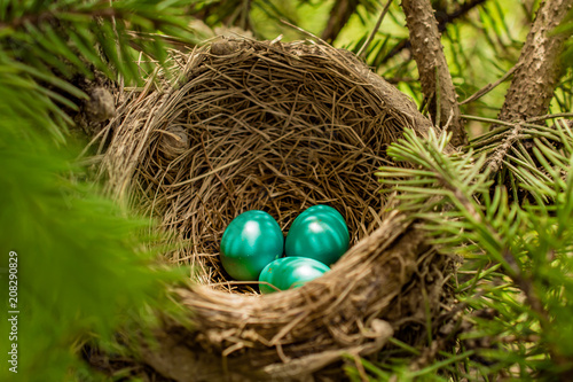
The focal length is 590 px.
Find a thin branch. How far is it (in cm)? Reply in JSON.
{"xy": [488, 87], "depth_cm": 22.4}
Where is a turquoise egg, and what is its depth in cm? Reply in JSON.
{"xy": [290, 273], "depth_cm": 21.8}
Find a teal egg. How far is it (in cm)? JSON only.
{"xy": [250, 244], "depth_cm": 24.1}
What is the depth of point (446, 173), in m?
0.166
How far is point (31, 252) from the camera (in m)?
0.113
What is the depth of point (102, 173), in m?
0.193
